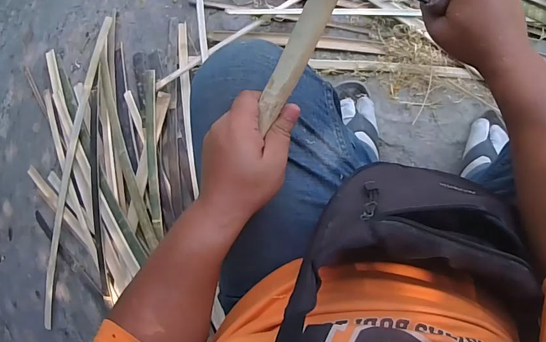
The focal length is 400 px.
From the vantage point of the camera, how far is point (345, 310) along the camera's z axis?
31.6cm

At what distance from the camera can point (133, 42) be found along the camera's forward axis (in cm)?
87.6

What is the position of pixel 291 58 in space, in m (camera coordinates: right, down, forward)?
(0.016, -0.100, 0.348)

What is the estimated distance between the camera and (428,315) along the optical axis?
0.298m

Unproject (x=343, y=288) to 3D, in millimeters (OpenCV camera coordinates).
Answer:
(59, 105, 339)

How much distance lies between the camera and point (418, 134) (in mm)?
752

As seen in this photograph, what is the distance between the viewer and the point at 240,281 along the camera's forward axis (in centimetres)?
45.0

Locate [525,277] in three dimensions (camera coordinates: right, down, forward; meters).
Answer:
(0.207, 0.099, 0.281)

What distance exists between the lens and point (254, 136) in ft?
1.194

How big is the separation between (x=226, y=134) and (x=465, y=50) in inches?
9.06

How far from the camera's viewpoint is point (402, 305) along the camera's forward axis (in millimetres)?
305

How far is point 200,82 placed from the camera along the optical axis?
1.410ft

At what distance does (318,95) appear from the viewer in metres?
0.441
